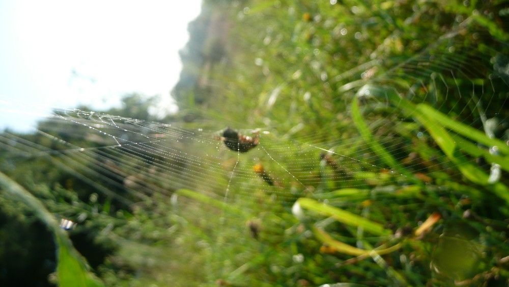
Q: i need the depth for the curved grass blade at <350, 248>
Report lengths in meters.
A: 0.329 m
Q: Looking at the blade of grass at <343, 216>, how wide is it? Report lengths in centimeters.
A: 0.8 cm
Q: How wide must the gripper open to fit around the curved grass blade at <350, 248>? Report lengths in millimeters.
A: 6 mm
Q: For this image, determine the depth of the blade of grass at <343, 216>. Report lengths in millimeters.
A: 310 mm
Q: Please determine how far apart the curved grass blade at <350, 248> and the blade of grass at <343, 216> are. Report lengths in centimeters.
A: 3.3 cm
